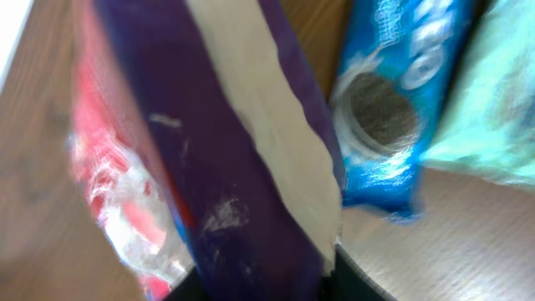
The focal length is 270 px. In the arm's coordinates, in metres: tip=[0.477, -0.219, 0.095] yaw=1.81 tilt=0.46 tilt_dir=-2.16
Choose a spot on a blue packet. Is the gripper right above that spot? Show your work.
Blue packet: at (405, 33)
Spot straight below the gripper: (312, 186)
Gap right in the picture ≈ 0.053 m
Gap up in the picture ≈ 0.094 m
Picture right, in the arm's axes = (cos(yaw), sin(yaw)) = (cos(1.81), sin(1.81)) = (-0.237, 0.972)
Picture up, in the arm's axes = (-sin(yaw), cos(yaw)) = (-0.972, -0.237)
Move = gap right × picture right + gap up × picture up = 0.053 × (-0.237, 0.972) + 0.094 × (-0.972, -0.237) = (-0.104, 0.029) m
Goal = tip + move = (0.477, -0.219) + (-0.104, 0.029) = (0.373, -0.190) m
Length of the move = √((-0.104)² + 0.029²) = 0.108 m
Lined up (within 0.02 m)? 0.108 ≥ 0.02, so no
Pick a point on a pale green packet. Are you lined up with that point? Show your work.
Pale green packet: at (483, 141)
Spot straight below the gripper: (312, 186)
Gap right in the picture ≈ 0.092 m
Gap up in the picture ≈ 0.035 m
Picture right, in the arm's axes = (cos(yaw), sin(yaw)) = (cos(1.81), sin(1.81)) = (-0.237, 0.972)
Picture up, in the arm's axes = (-sin(yaw), cos(yaw)) = (-0.972, -0.237)
Move = gap right × picture right + gap up × picture up = 0.092 × (-0.237, 0.972) + 0.035 × (-0.972, -0.237) = (-0.056, 0.081) m
Goal = tip + move = (0.477, -0.219) + (-0.056, 0.081) = (0.421, -0.138) m
Length of the move = √((-0.056)² + 0.081²) = 0.098 m
Lined up (within 0.02 m)? 0.098 ≥ 0.02, so no
